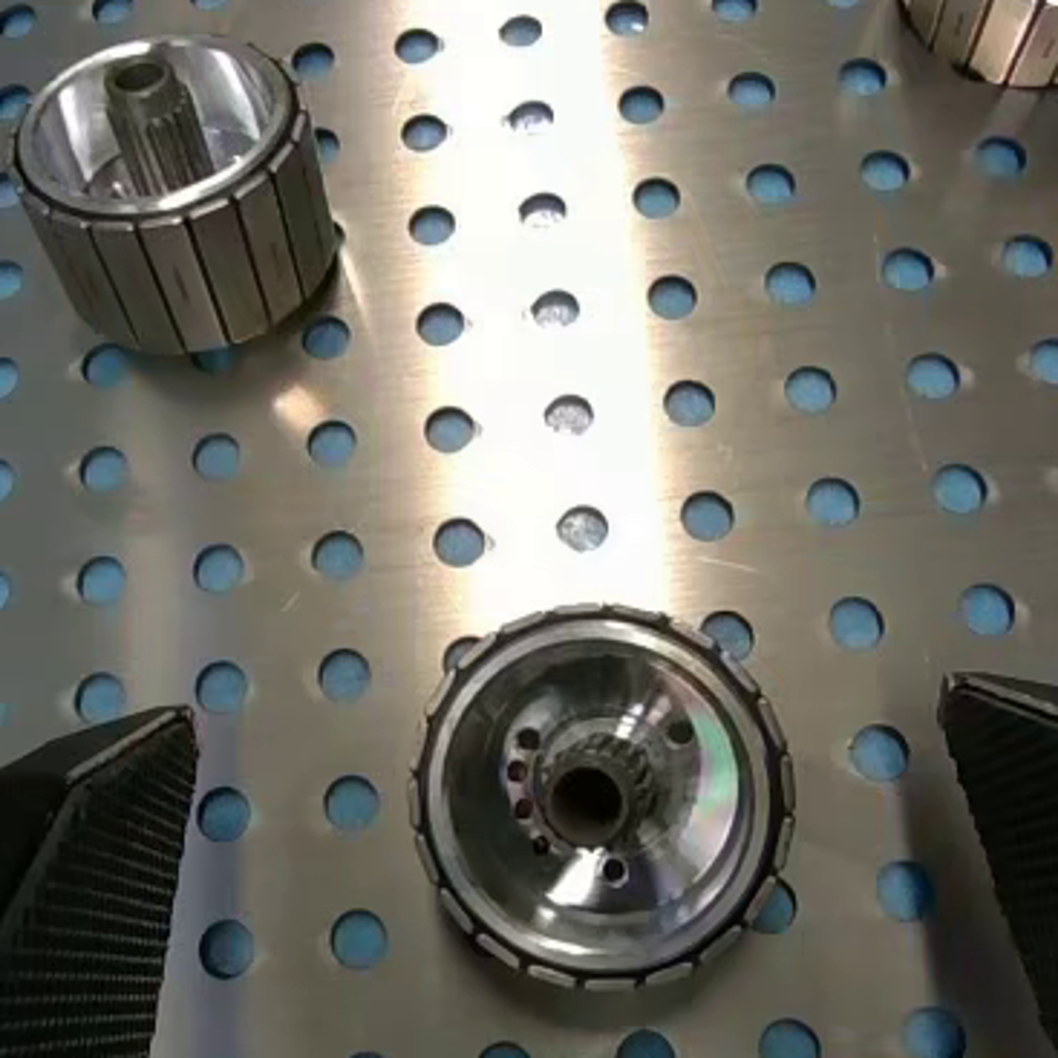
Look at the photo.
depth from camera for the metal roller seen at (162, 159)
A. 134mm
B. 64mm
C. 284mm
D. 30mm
A
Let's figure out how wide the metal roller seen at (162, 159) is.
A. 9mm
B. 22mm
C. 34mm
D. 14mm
C
